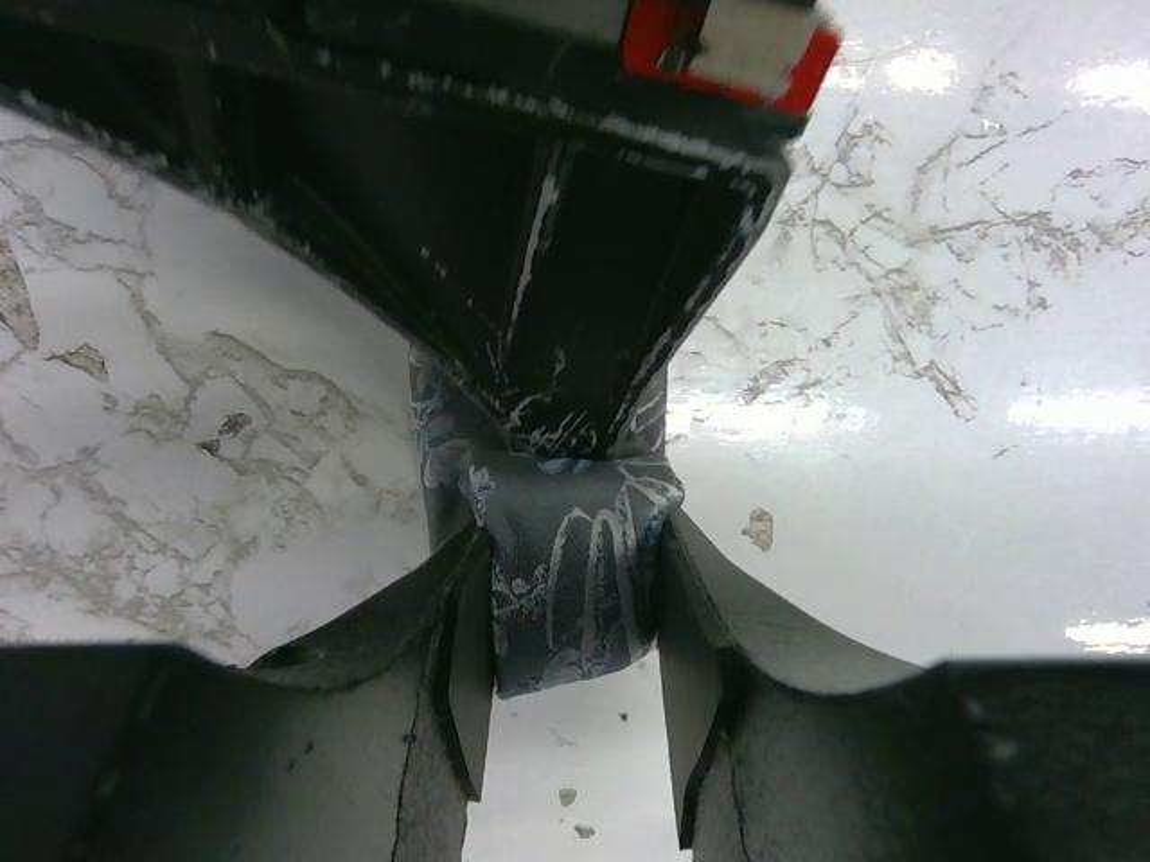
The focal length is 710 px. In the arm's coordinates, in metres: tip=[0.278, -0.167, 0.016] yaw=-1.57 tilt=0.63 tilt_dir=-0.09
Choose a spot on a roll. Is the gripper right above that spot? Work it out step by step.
Roll: pixel (561, 611)
Spot straight below the gripper: (577, 521)
Error right in the image ~ -0.005 m
Error up in the image ~ -0.007 m
Image right, in the arm's axes = (cos(yaw), sin(yaw)) = (cos(-1.57), sin(-1.57)) = (0.001, -1.000)
Image up, in the arm's axes = (-sin(yaw), cos(yaw)) = (1.000, 0.001)
Move = error right * image right + error up * image up = -0.005 * (0.001, -1.000) + (-0.007) * (1.000, 0.001) = (-0.007, 0.005) m
New position = tip + move = (0.278, -0.167) + (-0.007, 0.005) = (0.271, -0.162) m
Distance to move = sqrt((-0.007)**2 + 0.005**2) = 0.009 m
Lined up (within 0.02 m)? 0.009 < 0.02, so yes
